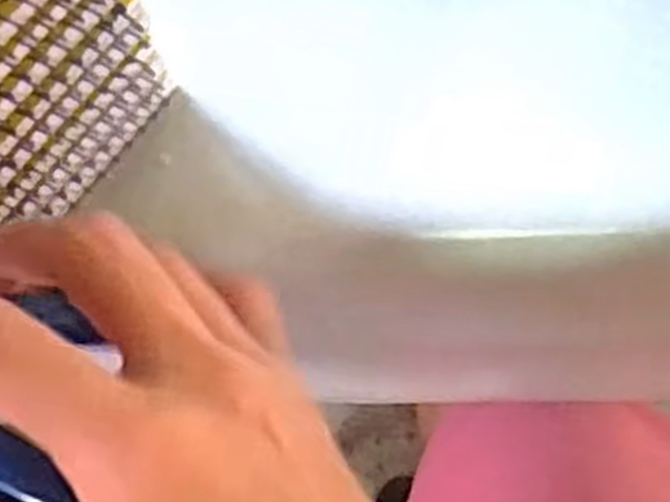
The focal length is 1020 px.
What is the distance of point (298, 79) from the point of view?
0.345 metres

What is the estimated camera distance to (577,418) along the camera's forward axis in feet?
1.551

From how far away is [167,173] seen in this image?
1.084 ft

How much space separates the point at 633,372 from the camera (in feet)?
1.432

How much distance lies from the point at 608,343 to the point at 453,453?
0.416 feet

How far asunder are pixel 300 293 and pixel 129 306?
0.416 ft

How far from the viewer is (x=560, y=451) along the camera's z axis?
1.503 ft

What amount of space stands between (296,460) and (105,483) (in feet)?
0.136

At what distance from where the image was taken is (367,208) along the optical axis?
0.326 m

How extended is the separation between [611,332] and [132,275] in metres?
0.223

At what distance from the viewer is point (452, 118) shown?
1.104 ft

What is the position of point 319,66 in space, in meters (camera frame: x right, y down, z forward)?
(-0.005, -0.063, 0.347)

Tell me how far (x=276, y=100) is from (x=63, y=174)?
7.3cm

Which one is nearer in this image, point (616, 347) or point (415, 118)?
point (415, 118)

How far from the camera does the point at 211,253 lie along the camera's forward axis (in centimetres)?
32.6

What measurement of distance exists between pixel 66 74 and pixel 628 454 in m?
0.310

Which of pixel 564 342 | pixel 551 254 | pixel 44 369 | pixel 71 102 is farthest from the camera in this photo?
pixel 564 342

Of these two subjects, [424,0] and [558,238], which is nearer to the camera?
[558,238]

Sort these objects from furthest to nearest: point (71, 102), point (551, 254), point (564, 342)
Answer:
point (564, 342) > point (551, 254) > point (71, 102)

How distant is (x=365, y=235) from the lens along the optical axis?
327 millimetres

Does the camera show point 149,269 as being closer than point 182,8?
Yes

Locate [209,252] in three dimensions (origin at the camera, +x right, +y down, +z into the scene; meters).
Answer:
(-0.039, 0.000, 0.326)

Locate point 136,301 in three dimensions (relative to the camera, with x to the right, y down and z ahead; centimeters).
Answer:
(-4.2, 1.1, 22.1)
